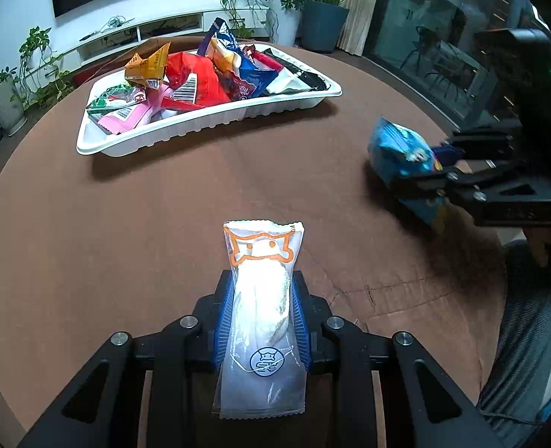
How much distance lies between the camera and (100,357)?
0.170 feet

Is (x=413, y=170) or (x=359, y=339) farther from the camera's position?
(x=413, y=170)

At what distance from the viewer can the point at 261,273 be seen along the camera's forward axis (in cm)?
12.2

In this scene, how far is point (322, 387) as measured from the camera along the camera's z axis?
4.12 inches

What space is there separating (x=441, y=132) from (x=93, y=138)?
18.39 inches

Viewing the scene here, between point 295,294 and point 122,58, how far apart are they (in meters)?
0.505

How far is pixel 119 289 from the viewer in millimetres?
119

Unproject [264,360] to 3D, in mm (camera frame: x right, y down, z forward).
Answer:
(-4, 57, 86)

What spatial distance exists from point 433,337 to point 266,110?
0.251 meters

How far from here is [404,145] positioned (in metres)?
0.136

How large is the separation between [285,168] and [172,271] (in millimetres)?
120

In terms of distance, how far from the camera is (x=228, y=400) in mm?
75

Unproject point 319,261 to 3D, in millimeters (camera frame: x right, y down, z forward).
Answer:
(29, 24, 148)

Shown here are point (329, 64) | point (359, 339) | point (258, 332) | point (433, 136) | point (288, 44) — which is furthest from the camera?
point (288, 44)

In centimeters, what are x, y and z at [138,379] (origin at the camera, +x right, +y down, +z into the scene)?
(-4.8, 5.7, 5.9)

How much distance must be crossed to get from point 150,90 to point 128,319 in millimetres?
200

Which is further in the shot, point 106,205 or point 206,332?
point 106,205

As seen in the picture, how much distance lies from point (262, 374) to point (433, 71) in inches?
118.09

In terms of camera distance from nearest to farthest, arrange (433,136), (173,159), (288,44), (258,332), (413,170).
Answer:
(258,332) → (413,170) → (173,159) → (433,136) → (288,44)

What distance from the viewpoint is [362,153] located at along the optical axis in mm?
217

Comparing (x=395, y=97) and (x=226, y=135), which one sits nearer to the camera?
(x=226, y=135)

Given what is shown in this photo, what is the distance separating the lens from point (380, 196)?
18.7 centimetres

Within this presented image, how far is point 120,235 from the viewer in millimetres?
139
